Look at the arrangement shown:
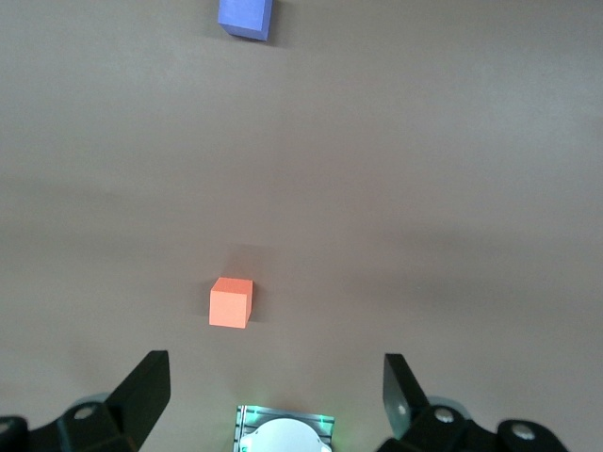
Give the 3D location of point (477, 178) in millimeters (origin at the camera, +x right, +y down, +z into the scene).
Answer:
(281, -80, 588)

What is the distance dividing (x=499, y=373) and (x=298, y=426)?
0.40 meters

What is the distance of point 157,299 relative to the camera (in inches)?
26.03

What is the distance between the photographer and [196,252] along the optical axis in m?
0.64

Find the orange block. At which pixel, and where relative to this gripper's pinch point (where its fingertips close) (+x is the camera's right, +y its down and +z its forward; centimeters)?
(231,301), offset (-10.7, 6.1, 43.0)

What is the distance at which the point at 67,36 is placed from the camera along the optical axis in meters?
0.55

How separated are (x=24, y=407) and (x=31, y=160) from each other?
50.6 centimetres

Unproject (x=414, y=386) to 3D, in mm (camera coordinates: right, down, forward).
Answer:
(37, 53, 120)

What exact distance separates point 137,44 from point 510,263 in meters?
0.70

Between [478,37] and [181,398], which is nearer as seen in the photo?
[478,37]

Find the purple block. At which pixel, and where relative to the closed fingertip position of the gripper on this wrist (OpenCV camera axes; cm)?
(247, 15), offset (-6.4, -33.9, 31.3)

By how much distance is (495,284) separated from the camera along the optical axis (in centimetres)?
63.7

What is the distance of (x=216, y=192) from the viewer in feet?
1.99

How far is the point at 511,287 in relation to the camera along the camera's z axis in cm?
63.8

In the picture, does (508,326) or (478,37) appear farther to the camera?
(508,326)

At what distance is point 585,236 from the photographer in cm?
61.0

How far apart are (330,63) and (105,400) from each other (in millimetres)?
539

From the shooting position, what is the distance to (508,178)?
587 mm
